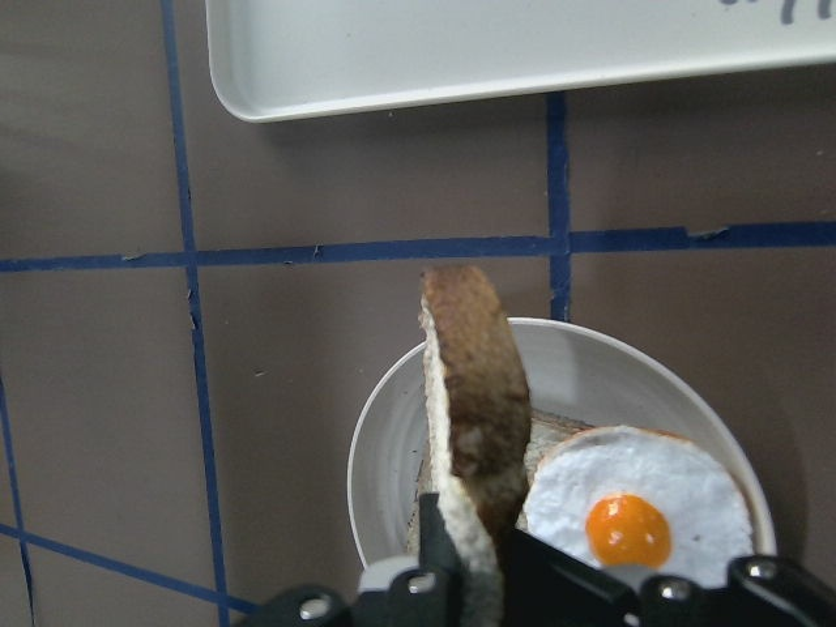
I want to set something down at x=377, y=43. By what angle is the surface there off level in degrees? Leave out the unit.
1
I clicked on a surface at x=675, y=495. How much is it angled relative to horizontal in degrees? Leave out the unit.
9
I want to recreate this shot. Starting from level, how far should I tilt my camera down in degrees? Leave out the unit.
62
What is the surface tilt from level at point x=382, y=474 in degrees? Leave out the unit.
42
